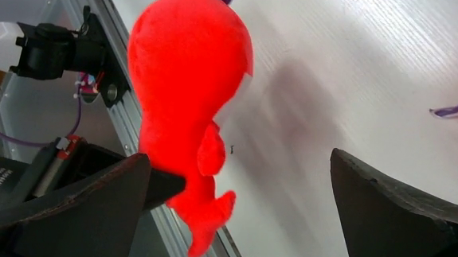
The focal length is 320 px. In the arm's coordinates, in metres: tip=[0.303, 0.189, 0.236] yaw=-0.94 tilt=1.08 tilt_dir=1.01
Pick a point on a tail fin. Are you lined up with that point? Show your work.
Tail fin: pixel (210, 218)
Where the gripper would land if lowered vertically: (362, 149)
Error right in the image ≈ -0.076 m
Error up in the image ≈ -0.050 m
Image right, in the arm's axes = (cos(yaw), sin(yaw)) = (cos(-0.94), sin(-0.94)) = (0.590, -0.808)
Image up, in the arm's axes = (-sin(yaw), cos(yaw)) = (0.808, 0.590)
Move = error right × image right + error up × image up = -0.076 × (0.590, -0.808) + (-0.050) × (0.808, 0.590) = (-0.085, 0.032) m
Goal = tip + move = (0.303, 0.189) + (-0.085, 0.032) = (0.218, 0.221) m
Distance to move = √((-0.085)² + 0.032²) = 0.091 m
Lined up (within 0.02 m)? 0.091 ≥ 0.02, so no
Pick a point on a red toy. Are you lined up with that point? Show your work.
Red toy: pixel (190, 47)
Where the gripper would land if lowered vertically: (362, 149)
Error right in the image ≈ -0.074 m
Error up in the image ≈ 0.078 m
Image right, in the arm's axes = (cos(yaw), sin(yaw)) = (cos(-0.94), sin(-0.94)) = (0.590, -0.808)
Image up, in the arm's axes = (-sin(yaw), cos(yaw)) = (0.808, 0.590)
Move = error right × image right + error up × image up = -0.074 × (0.590, -0.808) + 0.078 × (0.808, 0.590) = (0.019, 0.106) m
Goal = tip + move = (0.303, 0.189) + (0.019, 0.106) = (0.322, 0.295) m
Distance to move = √(0.019² + 0.106²) = 0.108 m
Lined up (within 0.02 m)? 0.108 ≥ 0.02, so no
